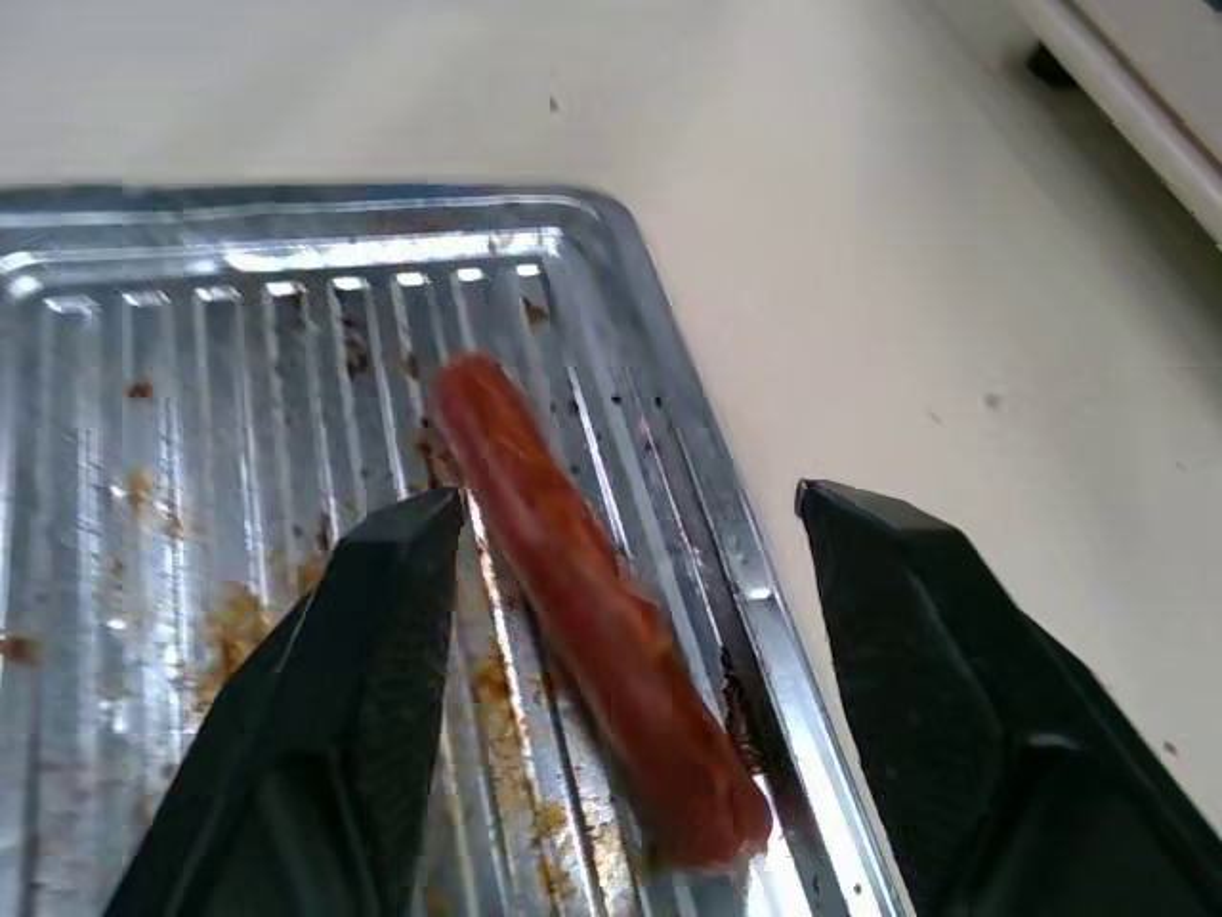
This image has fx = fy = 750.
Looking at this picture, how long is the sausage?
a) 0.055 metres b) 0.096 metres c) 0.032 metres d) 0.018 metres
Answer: b) 0.096 metres
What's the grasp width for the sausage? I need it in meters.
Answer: 0.017 metres.
